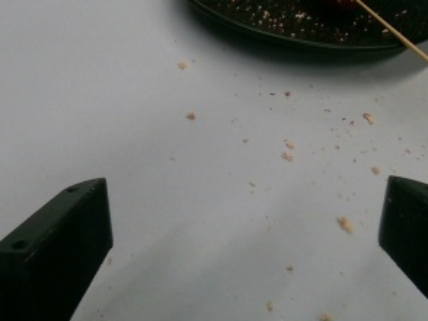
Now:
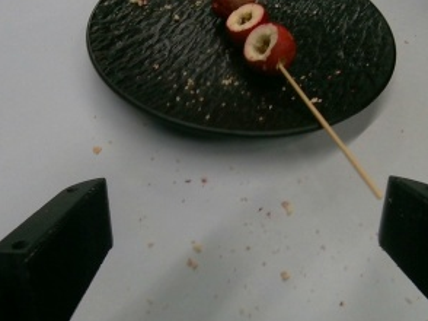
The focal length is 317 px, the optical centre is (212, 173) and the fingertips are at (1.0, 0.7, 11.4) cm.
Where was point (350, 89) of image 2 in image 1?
[420, 22]
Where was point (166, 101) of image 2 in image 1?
[248, 21]
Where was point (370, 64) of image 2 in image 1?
out of view
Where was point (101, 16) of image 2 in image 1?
out of view
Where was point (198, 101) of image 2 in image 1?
[278, 26]
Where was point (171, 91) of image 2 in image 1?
[251, 17]
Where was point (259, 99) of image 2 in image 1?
[334, 30]
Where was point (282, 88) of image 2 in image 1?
[353, 23]
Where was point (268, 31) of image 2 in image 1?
out of view
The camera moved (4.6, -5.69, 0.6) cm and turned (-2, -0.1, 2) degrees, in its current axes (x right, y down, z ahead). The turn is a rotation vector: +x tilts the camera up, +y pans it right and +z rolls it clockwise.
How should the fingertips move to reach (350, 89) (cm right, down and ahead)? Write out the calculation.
In image 1: (420, 22)
Lens distortion: small
Corrected for the turn = (420, 22) rotated by (2, 0.1, -2) degrees = (419, 1)
Parallax in y = 1 - 89 = -88 px
Pixels from centre = 1 - 173 = -172 px
Depth = (focal length * move down - pixels from centre * move ahead) / parallax = (317 * (-5.69) - (-172) * 0.6) / (-88) = (-1803.73 - (-103.2)) / (-88) = -1700.53 / (-88) = 19.3 cm
Right of the camera = (x - centre x) * depth / focal length = (350 - 212) * 19.3 / 317 = 8.4 cm
Down from the camera = (y - centre y) * depth / focal length = (89 - 173) * 19.3 / 317 = -5.1 cm
Offset = (right, down, depth) - fingertips = (8.4, -5.1, 19.3) - (1.0, 0.7, 11.4) = (7.4, -5.8, 7.9) cm
Between the fingers? no
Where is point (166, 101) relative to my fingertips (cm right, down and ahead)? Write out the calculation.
In image 1: (248, 21)
Lens distortion: small
Corrected for the turn = (248, 21) rotated by (2, 0.1, -2) degrees = (244, 6)
Parallax in y = 6 - 101 = -95 px
Pixels from centre = 6 - 173 = -167 px
Depth = (focal length * move down - pixels from centre * move ahead) / parallax = (317 * (-5.69) - (-167) * 0.6) / (-95) = (-1803.73 - (-100.2)) / (-95) = -1703.53 / (-95) = 17.9 cm
Right of the camera = (x - centre x) * depth / focal length = (166 - 212) * 17.9 / 317 = -2.6 cm
Down from the camera = (y - centre y) * depth / focal length = (101 - 173) * 17.9 / 317 = -4.1 cm
Offset = (right, down, depth) - fingertips = (-2.6, -4.1, 17.9) - (1.0, 0.7, 11.4) = (-3.6, -4.8, 6.5) cm
Between the fingers? no
